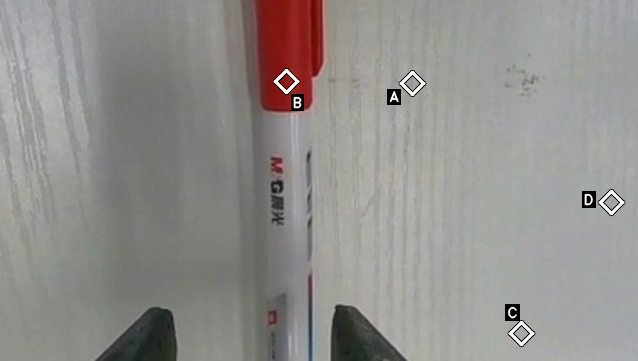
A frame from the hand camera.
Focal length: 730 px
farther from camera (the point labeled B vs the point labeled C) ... point labeled C
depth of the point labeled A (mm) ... 163
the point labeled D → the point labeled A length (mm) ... 59
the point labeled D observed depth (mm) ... 180
